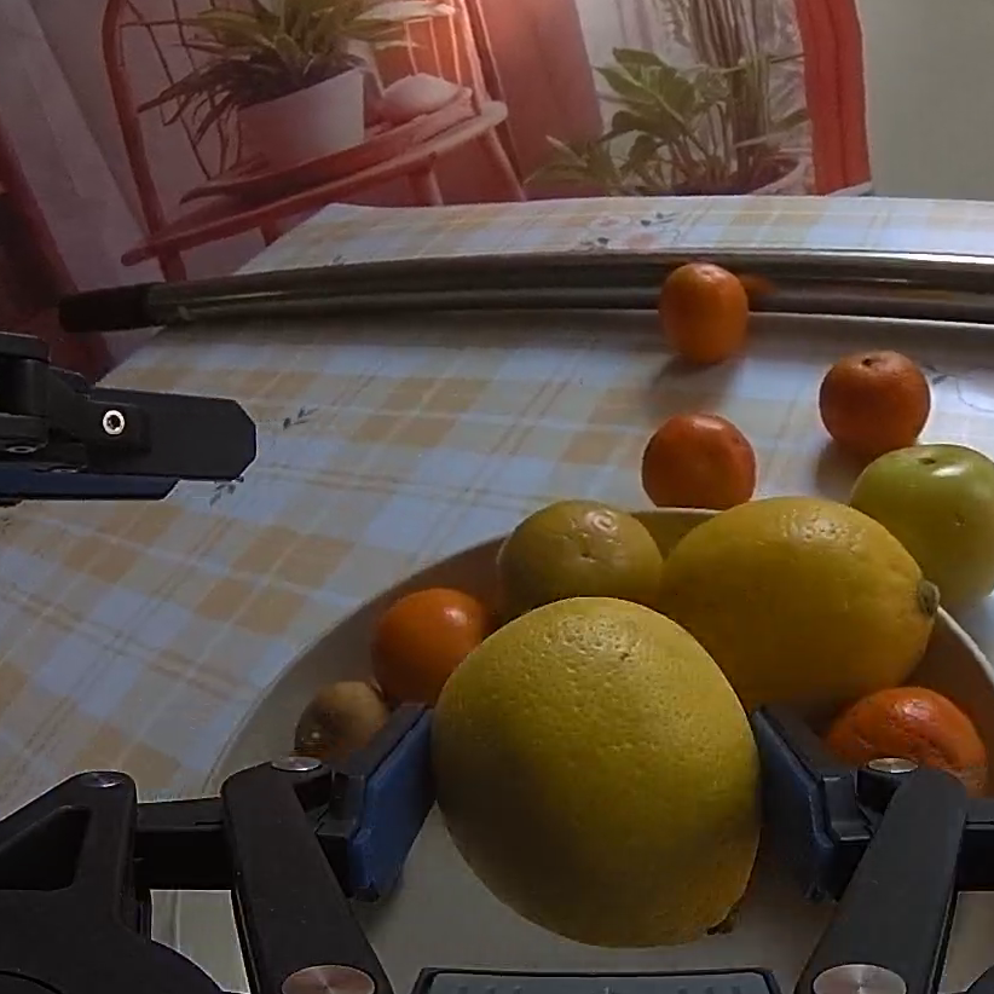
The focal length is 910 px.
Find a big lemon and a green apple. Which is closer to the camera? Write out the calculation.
Big lemon: pixel (593, 755), depth ~ 11.1 cm
Green apple: pixel (949, 503), depth ~ 21.7 cm
Compare the depths: 11.1 < 21.7
Answer: big lemon
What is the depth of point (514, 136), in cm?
99.6
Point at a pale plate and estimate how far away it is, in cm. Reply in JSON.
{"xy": [439, 924], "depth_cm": 19.5}
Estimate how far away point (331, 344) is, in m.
0.461
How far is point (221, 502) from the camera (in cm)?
36.8
